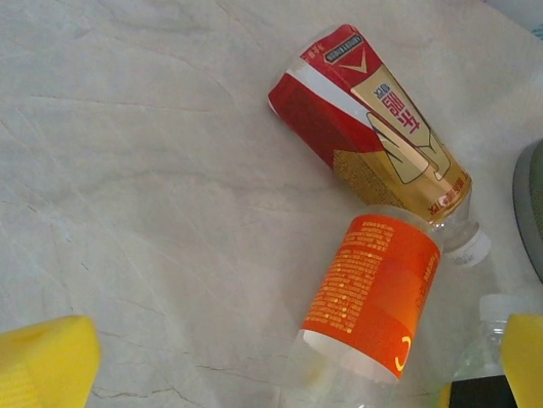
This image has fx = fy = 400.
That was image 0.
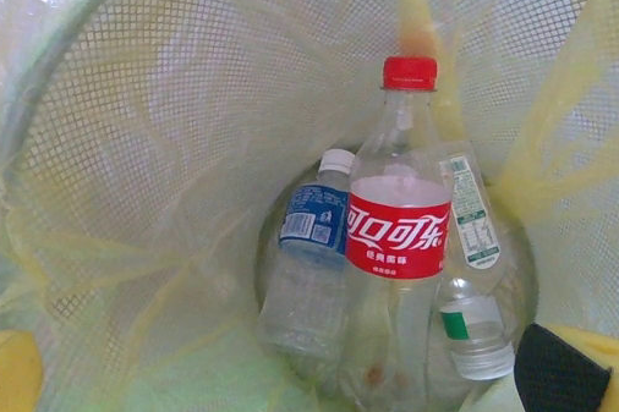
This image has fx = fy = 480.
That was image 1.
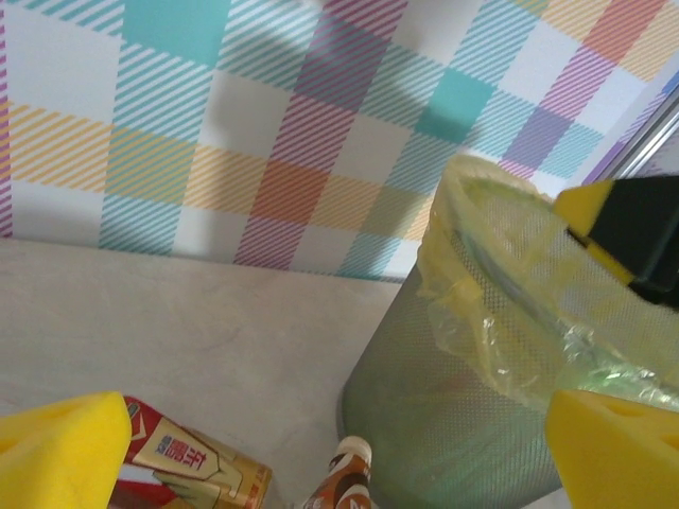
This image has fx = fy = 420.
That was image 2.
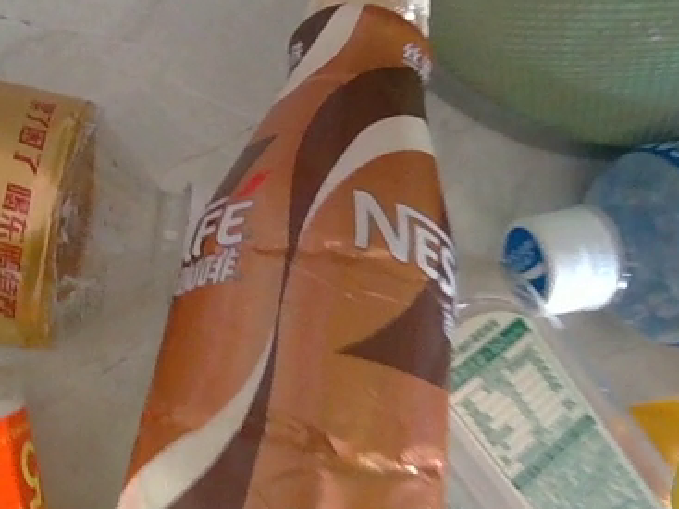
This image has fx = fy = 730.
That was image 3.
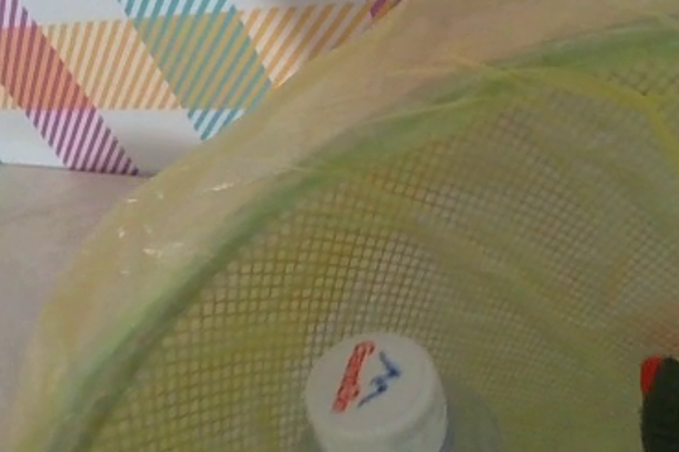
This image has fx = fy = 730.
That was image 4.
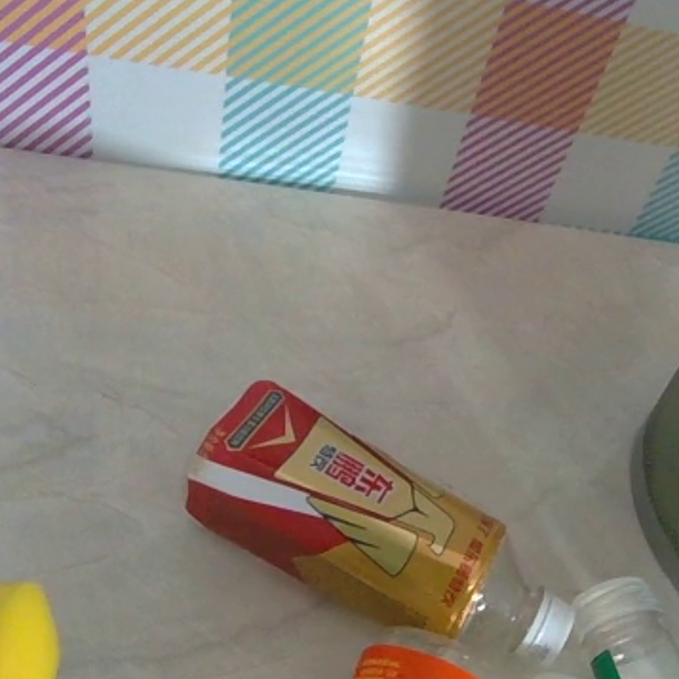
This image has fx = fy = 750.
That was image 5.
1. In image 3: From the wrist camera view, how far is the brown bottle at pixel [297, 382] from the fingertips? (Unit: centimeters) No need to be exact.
about 3cm
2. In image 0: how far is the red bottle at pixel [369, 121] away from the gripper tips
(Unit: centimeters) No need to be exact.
about 17cm
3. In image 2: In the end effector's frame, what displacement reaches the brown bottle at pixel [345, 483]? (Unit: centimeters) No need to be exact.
1cm right, 23cm down and 15cm forward
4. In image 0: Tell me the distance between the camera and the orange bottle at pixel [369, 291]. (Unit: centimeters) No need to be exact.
about 21cm
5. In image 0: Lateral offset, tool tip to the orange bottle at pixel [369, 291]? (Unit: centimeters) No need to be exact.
4cm right
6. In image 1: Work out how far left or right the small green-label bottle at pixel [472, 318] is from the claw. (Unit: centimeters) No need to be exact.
14cm right
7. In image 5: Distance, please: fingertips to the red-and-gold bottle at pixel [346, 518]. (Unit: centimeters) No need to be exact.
about 23cm
